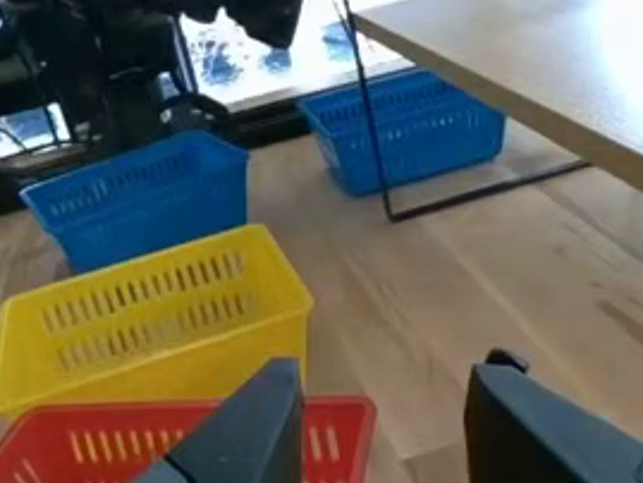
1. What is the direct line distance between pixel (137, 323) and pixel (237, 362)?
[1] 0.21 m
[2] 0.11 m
[2] 0.11 m
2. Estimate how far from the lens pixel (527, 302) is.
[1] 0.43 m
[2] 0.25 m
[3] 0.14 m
[1] 0.43 m
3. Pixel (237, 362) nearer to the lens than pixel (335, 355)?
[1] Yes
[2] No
[1] Yes
